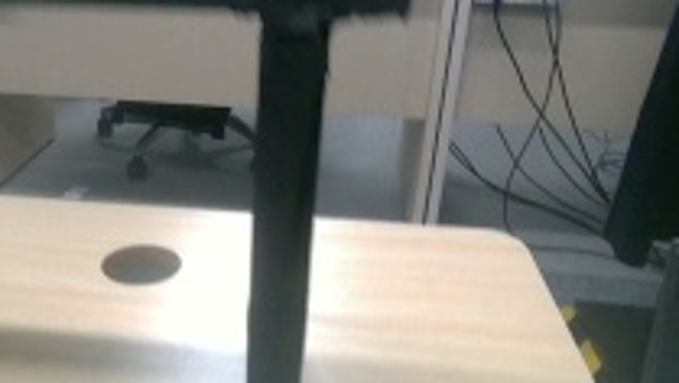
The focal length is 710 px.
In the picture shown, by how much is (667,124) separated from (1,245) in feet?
3.844

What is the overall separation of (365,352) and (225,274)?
4.14 inches

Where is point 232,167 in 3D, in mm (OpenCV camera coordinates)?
(-337, -75, 2183)

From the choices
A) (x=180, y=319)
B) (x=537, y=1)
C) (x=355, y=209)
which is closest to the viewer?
(x=180, y=319)

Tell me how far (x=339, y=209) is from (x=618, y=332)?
0.760 meters

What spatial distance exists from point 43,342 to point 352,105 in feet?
4.267

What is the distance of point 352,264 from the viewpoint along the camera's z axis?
0.456 metres

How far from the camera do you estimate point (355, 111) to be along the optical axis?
5.299 feet

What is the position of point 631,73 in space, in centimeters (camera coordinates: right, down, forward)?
(59.8, -24.5, 158.1)

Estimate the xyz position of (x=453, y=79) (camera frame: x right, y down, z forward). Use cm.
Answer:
(23.6, -23.9, 157.2)

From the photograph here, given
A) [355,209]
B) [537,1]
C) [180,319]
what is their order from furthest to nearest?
[355,209], [537,1], [180,319]

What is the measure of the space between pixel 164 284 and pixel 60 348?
0.081 m

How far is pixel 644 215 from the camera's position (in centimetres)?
137.2

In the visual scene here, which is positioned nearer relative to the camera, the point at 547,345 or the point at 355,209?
the point at 547,345

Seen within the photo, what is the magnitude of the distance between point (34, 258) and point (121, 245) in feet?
0.186

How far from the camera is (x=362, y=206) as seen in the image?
6.531 feet

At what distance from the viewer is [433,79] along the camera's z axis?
157.9 cm

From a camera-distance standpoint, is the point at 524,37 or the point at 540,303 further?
the point at 524,37

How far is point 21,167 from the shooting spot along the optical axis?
2025mm

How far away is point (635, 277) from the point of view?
5.551ft

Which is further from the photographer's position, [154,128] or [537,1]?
[154,128]

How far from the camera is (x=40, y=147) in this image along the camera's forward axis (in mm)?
2147

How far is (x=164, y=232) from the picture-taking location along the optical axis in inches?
18.59
